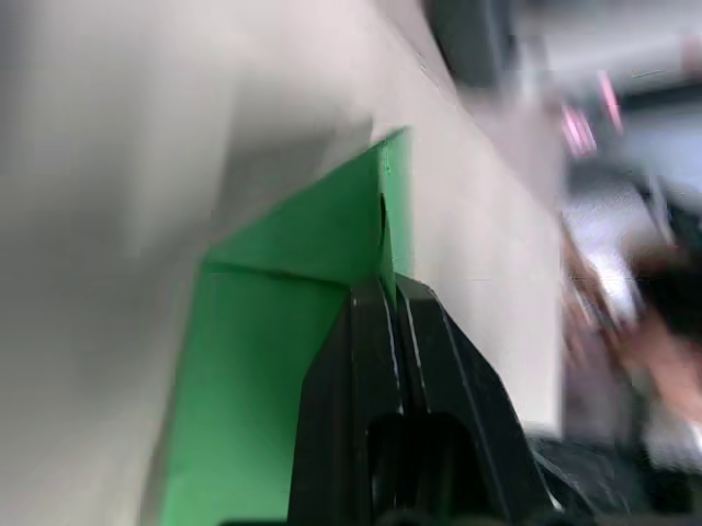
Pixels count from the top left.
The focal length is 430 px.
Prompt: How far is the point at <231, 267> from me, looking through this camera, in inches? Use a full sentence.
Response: Along the camera's viewing axis, the point at <231, 267> is 3.9 in out.

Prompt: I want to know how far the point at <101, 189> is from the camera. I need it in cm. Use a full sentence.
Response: The distance from the camera to the point at <101, 189> is 7.9 cm.

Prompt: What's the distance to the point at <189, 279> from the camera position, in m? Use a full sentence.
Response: From the lens, the point at <189, 279> is about 0.092 m away.

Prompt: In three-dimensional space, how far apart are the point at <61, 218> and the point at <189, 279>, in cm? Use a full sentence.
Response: The actual distance between the point at <61, 218> and the point at <189, 279> is close to 2.6 cm.

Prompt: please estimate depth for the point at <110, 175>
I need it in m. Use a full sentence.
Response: Relative to the camera, the point at <110, 175> sits at a depth of 0.081 m.

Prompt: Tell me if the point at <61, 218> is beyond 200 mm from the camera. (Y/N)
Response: N

